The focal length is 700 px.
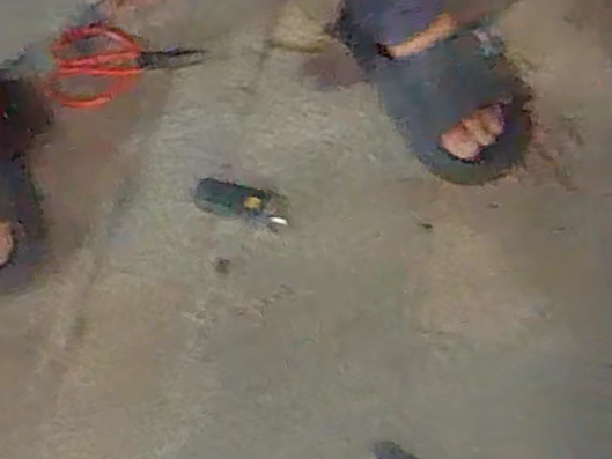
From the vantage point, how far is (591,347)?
0.647m

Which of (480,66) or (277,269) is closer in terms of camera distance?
(277,269)

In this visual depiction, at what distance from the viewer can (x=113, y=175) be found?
2.315 ft

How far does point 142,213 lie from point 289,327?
0.619ft

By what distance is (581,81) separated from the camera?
2.542ft

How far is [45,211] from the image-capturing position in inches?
26.71

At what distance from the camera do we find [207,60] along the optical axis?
0.781 meters

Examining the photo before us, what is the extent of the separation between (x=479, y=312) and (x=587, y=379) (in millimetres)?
106

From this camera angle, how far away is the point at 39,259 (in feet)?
2.145

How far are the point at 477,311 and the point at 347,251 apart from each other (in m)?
0.130

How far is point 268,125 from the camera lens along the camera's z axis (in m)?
0.745

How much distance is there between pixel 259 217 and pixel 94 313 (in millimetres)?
180

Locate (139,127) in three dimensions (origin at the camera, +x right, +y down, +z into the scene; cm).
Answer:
(-17.4, -10.5, 72.9)

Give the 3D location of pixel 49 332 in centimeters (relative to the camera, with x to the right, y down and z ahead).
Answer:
(-23.6, 9.4, 61.8)

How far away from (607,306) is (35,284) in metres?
0.533

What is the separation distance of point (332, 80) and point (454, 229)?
0.710ft

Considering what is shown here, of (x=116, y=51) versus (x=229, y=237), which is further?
(x=116, y=51)

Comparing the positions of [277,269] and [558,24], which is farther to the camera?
[558,24]

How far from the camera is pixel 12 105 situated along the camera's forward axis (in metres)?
0.717

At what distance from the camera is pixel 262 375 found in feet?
1.994

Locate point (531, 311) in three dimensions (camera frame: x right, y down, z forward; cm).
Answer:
(20.4, 7.7, 66.0)
